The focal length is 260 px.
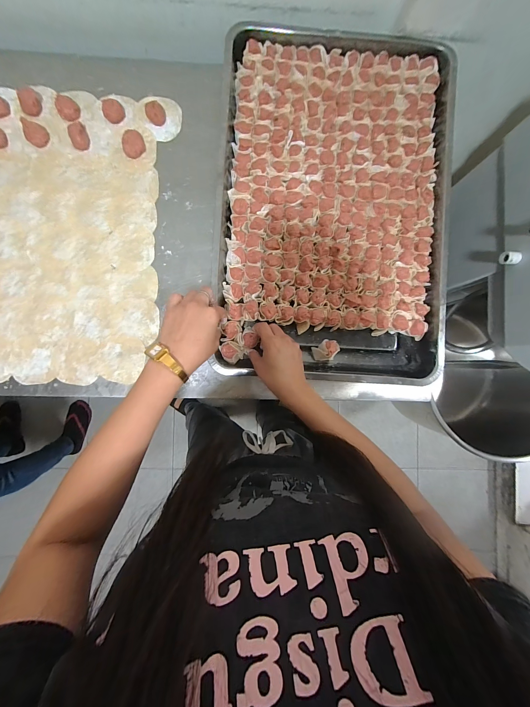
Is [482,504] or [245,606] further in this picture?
[482,504]

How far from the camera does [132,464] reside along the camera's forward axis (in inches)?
11.58

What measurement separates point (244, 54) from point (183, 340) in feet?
1.664

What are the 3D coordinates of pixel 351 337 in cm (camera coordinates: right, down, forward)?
(15.5, -2.8, 46.7)

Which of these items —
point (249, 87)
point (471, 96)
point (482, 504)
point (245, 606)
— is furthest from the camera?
point (482, 504)

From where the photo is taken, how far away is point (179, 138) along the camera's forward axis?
1.516ft

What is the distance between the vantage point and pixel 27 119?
43.2 cm

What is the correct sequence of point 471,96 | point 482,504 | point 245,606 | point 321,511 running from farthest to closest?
point 482,504 > point 471,96 > point 321,511 > point 245,606

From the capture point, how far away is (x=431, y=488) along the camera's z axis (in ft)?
4.226

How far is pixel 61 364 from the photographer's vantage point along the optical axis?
0.449 m

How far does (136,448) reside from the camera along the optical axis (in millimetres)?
291

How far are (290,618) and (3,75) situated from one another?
32.80 inches

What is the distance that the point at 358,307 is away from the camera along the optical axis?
0.446 m

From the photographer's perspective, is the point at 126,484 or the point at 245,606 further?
the point at 126,484

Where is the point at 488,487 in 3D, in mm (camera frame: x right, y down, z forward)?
(1102, 660, 1285)

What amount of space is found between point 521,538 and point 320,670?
1.646 meters

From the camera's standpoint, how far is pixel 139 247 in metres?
0.455

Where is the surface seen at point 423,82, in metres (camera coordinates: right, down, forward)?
(0.275, -0.471, 0.453)

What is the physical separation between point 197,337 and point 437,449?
1.447 metres

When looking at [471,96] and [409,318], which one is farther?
[471,96]

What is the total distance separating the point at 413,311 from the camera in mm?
448

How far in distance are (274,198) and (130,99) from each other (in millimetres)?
311

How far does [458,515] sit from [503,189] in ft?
4.664
